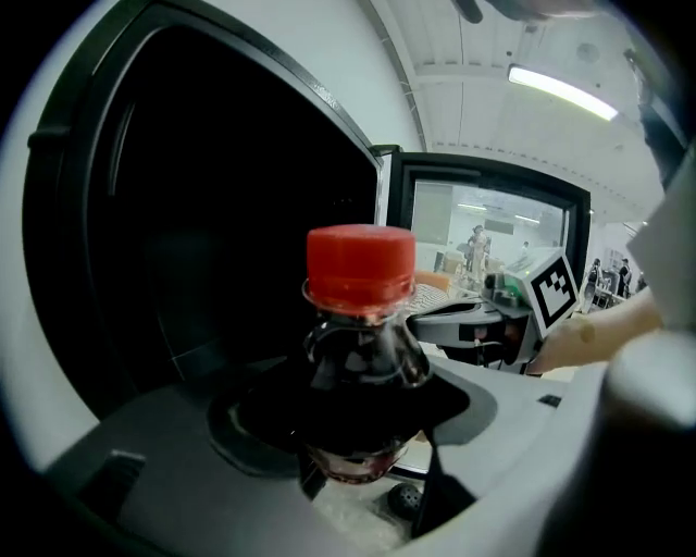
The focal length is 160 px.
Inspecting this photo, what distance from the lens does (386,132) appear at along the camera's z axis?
1.071 m

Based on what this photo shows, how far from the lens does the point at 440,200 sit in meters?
0.260

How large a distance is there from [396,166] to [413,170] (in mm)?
30

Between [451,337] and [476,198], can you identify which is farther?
[476,198]

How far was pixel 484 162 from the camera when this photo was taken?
0.624 ft

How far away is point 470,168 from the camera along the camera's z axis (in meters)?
0.204

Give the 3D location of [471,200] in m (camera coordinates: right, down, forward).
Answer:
(0.220, -0.138, 0.243)

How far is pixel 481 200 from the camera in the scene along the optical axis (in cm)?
23.7

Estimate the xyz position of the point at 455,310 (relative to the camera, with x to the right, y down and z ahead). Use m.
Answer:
(0.132, 0.042, 0.184)

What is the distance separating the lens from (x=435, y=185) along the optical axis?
25.1cm

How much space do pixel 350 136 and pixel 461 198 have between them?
0.714 feet

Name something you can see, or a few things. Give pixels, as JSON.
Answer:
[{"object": "drink", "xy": [358, 349]}]

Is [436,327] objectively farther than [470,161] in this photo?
No

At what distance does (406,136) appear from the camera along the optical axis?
61.60 inches

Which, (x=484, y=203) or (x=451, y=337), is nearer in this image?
(x=451, y=337)

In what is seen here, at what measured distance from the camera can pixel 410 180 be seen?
252mm

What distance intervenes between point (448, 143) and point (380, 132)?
2.559 meters

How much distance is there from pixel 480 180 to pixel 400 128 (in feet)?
6.061
